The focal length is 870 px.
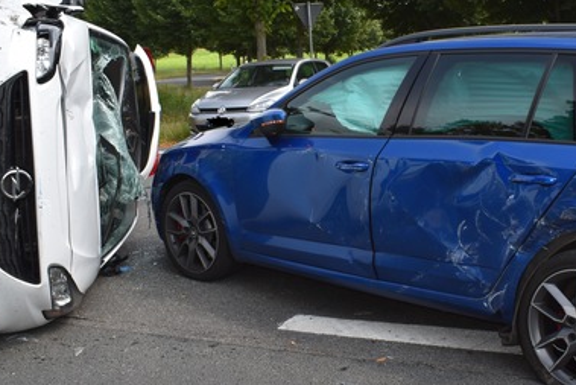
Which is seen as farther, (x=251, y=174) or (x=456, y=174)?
(x=251, y=174)

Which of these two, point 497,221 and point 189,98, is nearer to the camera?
point 497,221

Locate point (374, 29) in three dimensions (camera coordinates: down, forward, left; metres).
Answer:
(-7.14, 37.93, -3.81)

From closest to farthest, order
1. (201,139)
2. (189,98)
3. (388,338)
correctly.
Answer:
(388,338), (201,139), (189,98)

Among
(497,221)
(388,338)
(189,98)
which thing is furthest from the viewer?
(189,98)

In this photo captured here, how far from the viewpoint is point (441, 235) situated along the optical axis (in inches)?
159

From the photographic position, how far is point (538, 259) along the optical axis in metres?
3.70

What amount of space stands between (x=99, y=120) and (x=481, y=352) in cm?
277

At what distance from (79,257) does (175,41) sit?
1751 inches

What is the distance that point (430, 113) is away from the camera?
423 cm

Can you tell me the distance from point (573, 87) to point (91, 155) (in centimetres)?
264

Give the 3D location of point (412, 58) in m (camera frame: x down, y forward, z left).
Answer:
(-0.68, 4.40, -0.64)

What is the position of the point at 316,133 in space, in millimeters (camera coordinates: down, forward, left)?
(-325, 4763, -160)

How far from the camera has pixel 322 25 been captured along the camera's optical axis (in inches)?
1280

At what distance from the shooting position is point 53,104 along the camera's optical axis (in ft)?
14.8

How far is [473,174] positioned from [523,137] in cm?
28

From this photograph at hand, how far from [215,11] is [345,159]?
2797 centimetres

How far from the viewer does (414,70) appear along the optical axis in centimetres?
437

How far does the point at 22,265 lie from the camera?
14.6 ft

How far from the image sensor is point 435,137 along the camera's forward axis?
4157 mm

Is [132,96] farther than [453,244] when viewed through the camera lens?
Yes

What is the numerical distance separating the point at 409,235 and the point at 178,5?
42.1 metres

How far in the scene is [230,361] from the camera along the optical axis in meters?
4.30
